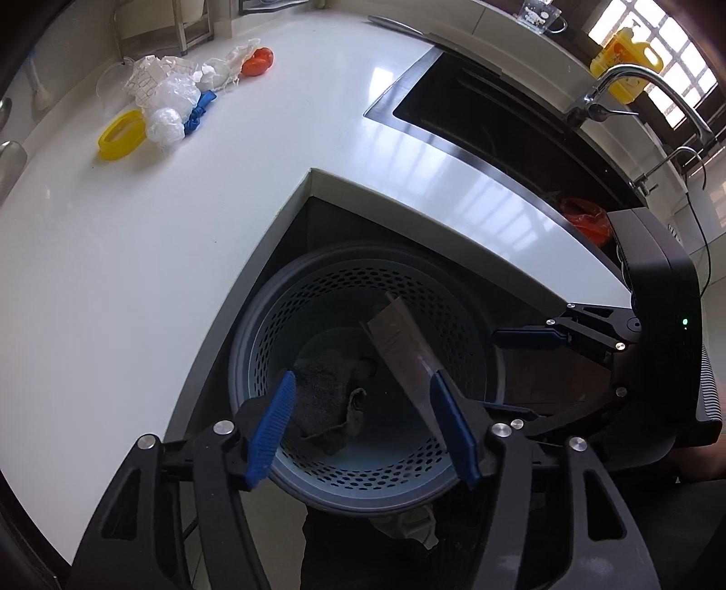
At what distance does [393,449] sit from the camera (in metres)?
0.332

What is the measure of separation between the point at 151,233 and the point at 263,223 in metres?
0.093

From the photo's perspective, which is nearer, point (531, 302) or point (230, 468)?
point (230, 468)

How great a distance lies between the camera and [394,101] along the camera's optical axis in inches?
9.99

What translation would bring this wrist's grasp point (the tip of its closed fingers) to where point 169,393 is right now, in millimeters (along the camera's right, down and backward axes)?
(-120, 21, -5)

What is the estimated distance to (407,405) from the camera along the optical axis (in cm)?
40.3

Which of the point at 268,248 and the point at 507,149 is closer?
the point at 268,248

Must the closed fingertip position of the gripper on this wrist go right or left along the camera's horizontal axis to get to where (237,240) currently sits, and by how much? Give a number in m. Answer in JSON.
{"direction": "left", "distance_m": 0.085}

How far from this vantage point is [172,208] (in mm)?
170

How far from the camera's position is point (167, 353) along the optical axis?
142 mm

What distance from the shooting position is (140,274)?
151mm

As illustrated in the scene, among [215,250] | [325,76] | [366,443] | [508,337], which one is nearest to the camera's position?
[215,250]

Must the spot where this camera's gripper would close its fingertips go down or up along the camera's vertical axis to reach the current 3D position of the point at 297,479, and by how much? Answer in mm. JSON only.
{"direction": "down", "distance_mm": 119}

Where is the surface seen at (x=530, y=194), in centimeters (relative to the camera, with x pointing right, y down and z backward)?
(18.5, -12.0, -24.9)

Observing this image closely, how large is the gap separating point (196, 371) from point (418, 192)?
21.3 centimetres

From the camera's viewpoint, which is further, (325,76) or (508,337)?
(325,76)

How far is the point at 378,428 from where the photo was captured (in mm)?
414

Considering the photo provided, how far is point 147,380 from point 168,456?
0.103m

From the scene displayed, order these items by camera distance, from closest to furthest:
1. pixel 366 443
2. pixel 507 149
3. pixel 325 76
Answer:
pixel 325 76, pixel 366 443, pixel 507 149

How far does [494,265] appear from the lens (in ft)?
0.722

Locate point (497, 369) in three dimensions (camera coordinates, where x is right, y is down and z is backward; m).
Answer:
(0.137, 0.067, -0.254)

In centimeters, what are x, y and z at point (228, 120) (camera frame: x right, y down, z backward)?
(-13.2, -18.0, -20.5)

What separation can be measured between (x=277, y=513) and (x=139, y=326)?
954mm

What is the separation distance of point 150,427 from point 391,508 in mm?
205

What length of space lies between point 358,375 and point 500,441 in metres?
0.362

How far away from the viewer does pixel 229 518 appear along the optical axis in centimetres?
4.3

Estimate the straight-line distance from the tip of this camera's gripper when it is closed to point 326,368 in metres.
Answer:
0.299
